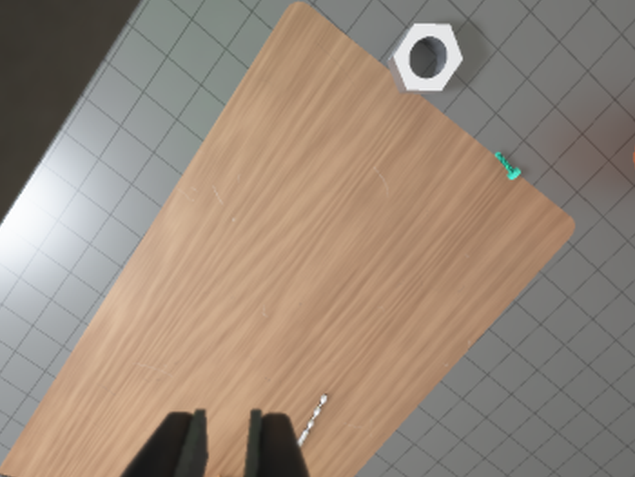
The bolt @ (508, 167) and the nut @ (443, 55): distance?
76 mm.
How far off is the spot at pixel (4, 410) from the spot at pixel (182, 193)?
205 mm.
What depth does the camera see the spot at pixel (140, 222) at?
292 mm.
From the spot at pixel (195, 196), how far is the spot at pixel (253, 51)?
89 mm.
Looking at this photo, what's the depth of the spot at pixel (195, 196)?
292 mm.
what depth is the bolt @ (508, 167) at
302 mm.
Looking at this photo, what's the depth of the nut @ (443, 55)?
281 mm.
